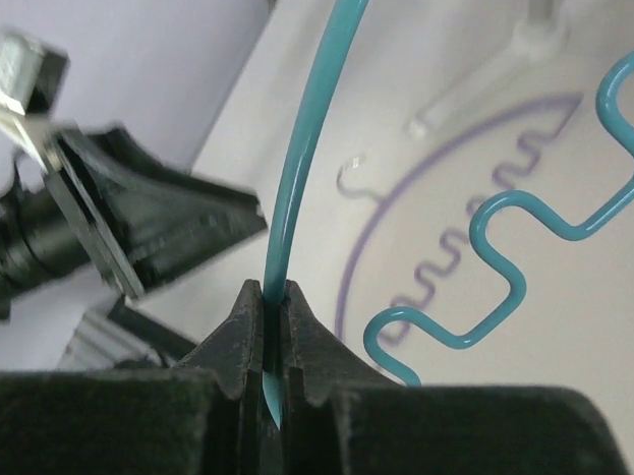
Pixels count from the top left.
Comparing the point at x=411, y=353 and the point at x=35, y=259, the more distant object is the point at x=411, y=353.
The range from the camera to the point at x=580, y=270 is 44.4 cm.
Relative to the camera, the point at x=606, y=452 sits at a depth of 3.3 cm.
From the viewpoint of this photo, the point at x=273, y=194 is 65.4 cm away.
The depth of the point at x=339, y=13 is 9.7 cm.
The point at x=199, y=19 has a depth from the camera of 79.6 cm.
